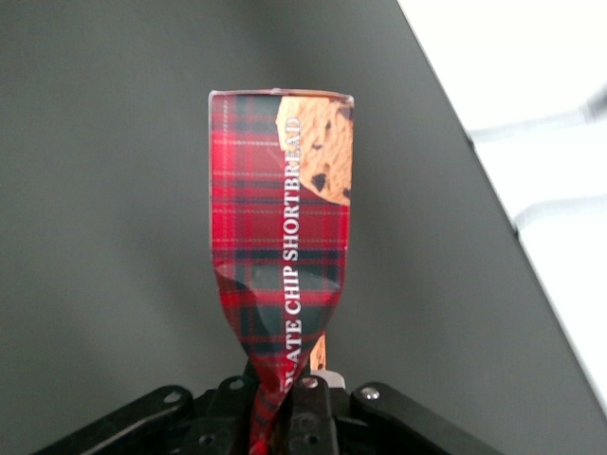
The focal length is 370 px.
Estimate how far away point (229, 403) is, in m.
0.11
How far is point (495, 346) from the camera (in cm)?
35.8
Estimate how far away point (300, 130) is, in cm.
9.8
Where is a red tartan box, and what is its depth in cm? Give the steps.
Pixel: (280, 237)
Edges: (281, 89), (281, 404)
Apparent size = 404 - 89 = 315 px
True size: about 8.6 cm
Depth = focal length * true size / apparent size = 370 * 8.6 / 315 = 10.1 cm
